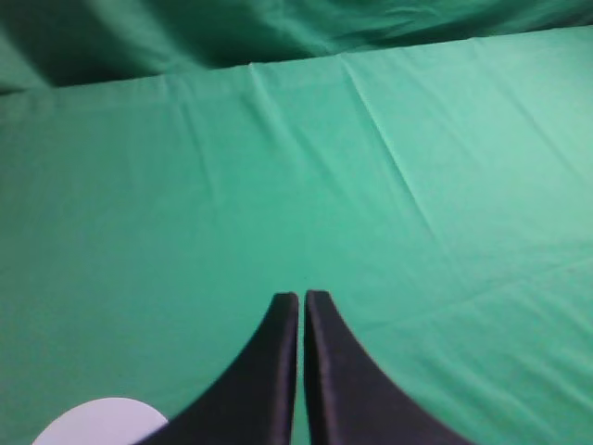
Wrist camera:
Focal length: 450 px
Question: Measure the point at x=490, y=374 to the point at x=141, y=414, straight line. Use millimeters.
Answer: ~311mm

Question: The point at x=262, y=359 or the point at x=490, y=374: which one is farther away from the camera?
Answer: the point at x=490, y=374

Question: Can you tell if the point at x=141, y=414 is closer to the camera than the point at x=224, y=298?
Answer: yep

